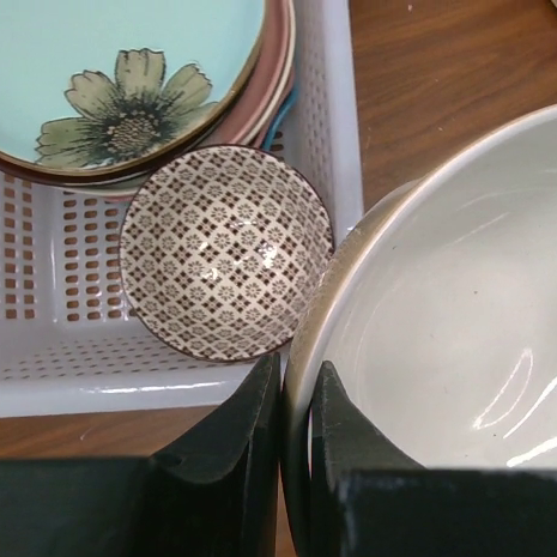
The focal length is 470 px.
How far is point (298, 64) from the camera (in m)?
0.312
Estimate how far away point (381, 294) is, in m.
0.173
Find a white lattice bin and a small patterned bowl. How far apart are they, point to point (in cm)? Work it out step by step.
White lattice bin: pixel (38, 335), depth: about 32.2 cm
Small patterned bowl: pixel (228, 244), depth: about 30.0 cm
Offset in the image plane: about 15.0 cm
Depth offset = 32.2 - 30.0 = 2.2 cm
Total distance = sqrt(offset in the image plane^2 + depth offset^2) = sqrt(15.0^2 + 2.2^2) = 15.2 cm
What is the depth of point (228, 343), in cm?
26.1
